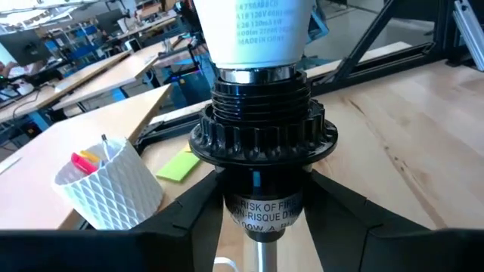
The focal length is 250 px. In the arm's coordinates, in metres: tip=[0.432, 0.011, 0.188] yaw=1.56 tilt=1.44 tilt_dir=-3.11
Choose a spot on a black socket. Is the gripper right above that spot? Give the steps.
Black socket: at (261, 143)
Spot straight below the gripper: (266, 180)
Error right in the picture ≈ 0.006 m (measured parallel to the ground, though from here the point appears left of the landing spot)
Error up in the picture ≈ -0.019 m (measured parallel to the ground, though from here the point appears above the landing spot)
Picture right, in the arm's axes = (cos(yaw), sin(yaw)) = (cos(1.56), sin(1.56)) = (0.011, 1.000)
Picture up, in the arm's axes = (-sin(yaw), cos(yaw)) = (-1.000, 0.011)
Move = error right * picture right + error up * picture up = 0.006 * (0.011, 1.000) + (-0.019) * (-1.000, 0.011) = (0.019, 0.006) m
New position = tip + move = (0.432, 0.011) + (0.019, 0.006) = (0.451, 0.017) m
Distance to move = sqrt(0.019^2 + 0.006^2) = 0.01992 m
Lined up (within 0.02 m)? 0.01992 < 0.02, so yes
